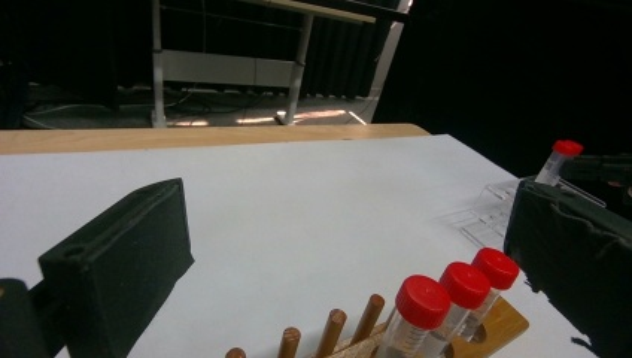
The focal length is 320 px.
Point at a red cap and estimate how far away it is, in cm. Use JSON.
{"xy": [422, 300], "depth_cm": 13.3}
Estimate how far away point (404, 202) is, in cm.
44.3
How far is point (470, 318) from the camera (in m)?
0.175
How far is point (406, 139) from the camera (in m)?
0.643
